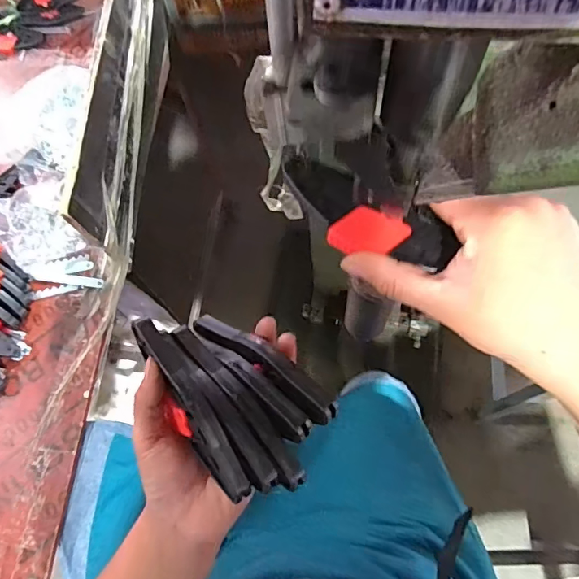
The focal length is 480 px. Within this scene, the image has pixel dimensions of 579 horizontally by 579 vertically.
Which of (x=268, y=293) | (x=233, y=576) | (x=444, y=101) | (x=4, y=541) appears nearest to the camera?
(x=444, y=101)

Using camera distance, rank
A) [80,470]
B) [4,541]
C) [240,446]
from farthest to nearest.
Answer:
[80,470] > [4,541] > [240,446]

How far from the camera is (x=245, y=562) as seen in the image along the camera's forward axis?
0.450m

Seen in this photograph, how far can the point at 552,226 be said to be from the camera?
24.3cm

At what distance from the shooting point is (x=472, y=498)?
123.7 centimetres

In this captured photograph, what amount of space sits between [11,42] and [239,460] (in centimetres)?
89.5

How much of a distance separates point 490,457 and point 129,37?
1193 millimetres

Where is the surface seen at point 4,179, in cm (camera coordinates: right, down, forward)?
(-45.3, -17.4, 72.3)

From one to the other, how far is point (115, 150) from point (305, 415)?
0.500 m

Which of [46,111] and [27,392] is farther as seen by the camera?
[46,111]

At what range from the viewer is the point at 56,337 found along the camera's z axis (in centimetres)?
63.3

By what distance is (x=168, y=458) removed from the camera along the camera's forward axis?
316 millimetres

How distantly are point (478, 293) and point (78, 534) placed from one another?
543mm

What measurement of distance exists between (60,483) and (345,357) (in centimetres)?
72.1

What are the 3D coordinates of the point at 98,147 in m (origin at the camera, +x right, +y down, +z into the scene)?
(-0.241, -0.178, 0.583)

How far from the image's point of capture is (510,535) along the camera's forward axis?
3.914 feet

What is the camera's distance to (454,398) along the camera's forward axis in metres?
1.248

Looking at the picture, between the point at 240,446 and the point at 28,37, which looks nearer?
the point at 240,446

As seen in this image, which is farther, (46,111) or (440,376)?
(440,376)

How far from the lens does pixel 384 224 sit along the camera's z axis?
27.7 cm

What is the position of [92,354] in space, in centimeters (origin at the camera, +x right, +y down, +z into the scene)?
(-26.4, 8.6, 61.7)

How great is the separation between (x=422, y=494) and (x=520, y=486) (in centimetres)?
78.8

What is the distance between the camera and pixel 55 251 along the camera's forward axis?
67.5 centimetres
